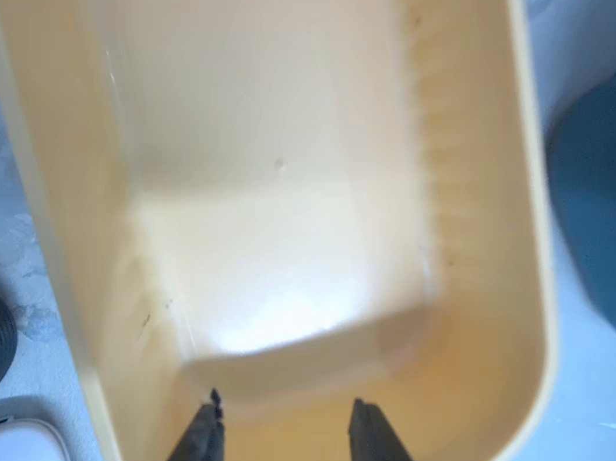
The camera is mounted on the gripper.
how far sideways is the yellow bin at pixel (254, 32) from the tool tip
Left by 18 mm
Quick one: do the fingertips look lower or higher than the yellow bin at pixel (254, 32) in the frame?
Lower
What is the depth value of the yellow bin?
175 mm
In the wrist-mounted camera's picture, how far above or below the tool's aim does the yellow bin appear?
Up by 73 mm
